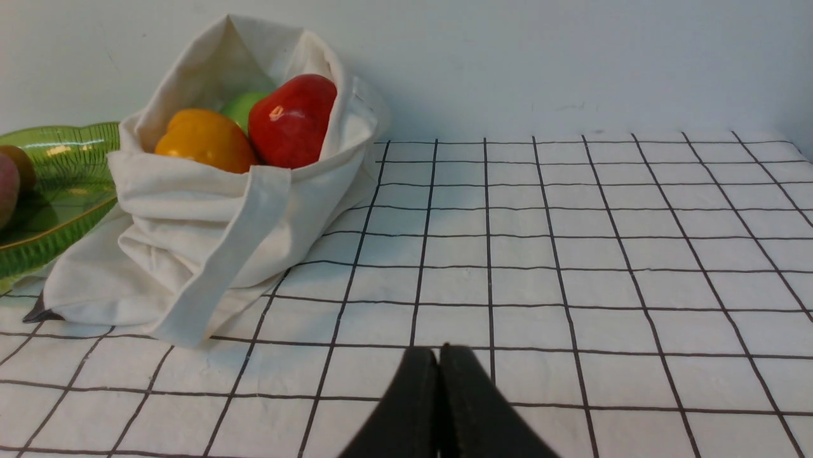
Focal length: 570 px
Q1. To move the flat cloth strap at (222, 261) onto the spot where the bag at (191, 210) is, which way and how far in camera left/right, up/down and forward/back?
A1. 3.9 centimeters to the left, 3.0 centimeters up and 5.7 centimeters forward

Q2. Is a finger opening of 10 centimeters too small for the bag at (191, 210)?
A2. Yes

